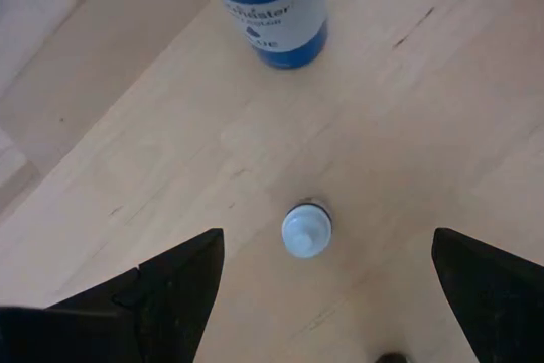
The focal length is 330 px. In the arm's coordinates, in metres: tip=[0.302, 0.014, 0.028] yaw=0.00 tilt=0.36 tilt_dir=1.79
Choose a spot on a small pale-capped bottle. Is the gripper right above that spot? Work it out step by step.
Small pale-capped bottle: at (306, 231)
Where the gripper would land: (318, 241)
Error right in the image ≈ -0.004 m
Error up in the image ≈ 0.003 m
Image right, in the arm's axes = (cos(yaw), sin(yaw)) = (cos(0.00), sin(0.00)) = (1.000, 0.000)
Image up, in the arm's axes = (-sin(yaw), cos(yaw)) = (0.000, 1.000)
Move = error right × image right + error up × image up = -0.004 × (1.000, 0.000) + 0.003 × (0.000, 1.000) = (-0.004, 0.003) m
Target = tip + move = (0.302, 0.014) + (-0.004, 0.003) = (0.298, 0.017) m
Distance to move = √((-0.004)² + 0.003²) = 0.005 m
Lined up (within 0.02 m)? 0.005 < 0.02, so yes
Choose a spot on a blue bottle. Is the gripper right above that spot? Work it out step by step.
Blue bottle: at (272, 28)
Where the gripper would land: (318, 241)
Error right in the image ≈ -0.015 m
Error up in the image ≈ 0.069 m
Image right, in the arm's axes = (cos(yaw), sin(yaw)) = (cos(0.00), sin(0.00)) = (1.000, 0.000)
Image up, in the arm's axes = (-sin(yaw), cos(yaw)) = (0.000, 1.000)
Move = error right × image right + error up × image up = -0.015 × (1.000, 0.000) + 0.069 × (0.000, 1.000) = (-0.015, 0.069) m
Target = tip + move = (0.302, 0.014) + (-0.015, 0.069) = (0.287, 0.083) m
Distance to move = √((-0.015)² + 0.069²) = 0.071 m
Lined up (within 0.02 m)? 0.071 ≥ 0.02, so no
